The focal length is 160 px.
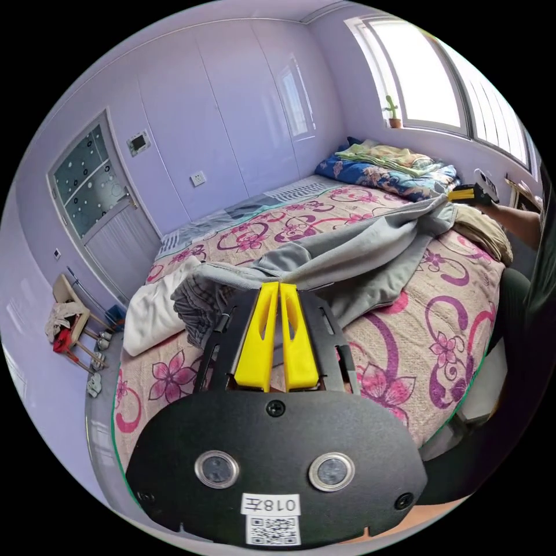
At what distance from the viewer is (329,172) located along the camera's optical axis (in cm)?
141.8

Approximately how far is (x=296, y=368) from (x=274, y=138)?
77.79 inches

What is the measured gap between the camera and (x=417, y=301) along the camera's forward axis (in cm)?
33.9

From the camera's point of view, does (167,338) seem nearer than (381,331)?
No

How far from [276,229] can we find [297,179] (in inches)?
50.55

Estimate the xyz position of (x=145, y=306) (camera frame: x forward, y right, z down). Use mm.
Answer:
(470, -493, 86)

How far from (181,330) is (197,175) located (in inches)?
58.98

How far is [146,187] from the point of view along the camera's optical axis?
3.553ft

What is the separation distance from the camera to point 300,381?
6.2cm

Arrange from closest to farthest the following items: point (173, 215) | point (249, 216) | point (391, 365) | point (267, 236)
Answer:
point (391, 365) → point (267, 236) → point (249, 216) → point (173, 215)

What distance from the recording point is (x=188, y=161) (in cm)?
113.2

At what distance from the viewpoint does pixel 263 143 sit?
1299 mm

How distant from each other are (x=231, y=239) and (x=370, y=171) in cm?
117.4

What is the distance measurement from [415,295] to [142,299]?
0.929 meters

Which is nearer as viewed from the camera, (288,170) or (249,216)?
(249,216)

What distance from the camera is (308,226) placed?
2.471 ft

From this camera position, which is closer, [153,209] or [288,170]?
[153,209]

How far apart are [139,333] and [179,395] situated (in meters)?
0.262

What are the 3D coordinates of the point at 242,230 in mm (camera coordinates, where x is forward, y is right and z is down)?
(927, -220, -312)

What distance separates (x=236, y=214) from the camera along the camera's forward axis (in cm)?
123.7

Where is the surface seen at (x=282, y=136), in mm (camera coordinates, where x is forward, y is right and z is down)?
(1314, 26, -1552)

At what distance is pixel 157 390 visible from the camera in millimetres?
298

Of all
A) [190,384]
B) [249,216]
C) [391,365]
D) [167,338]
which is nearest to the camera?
[391,365]
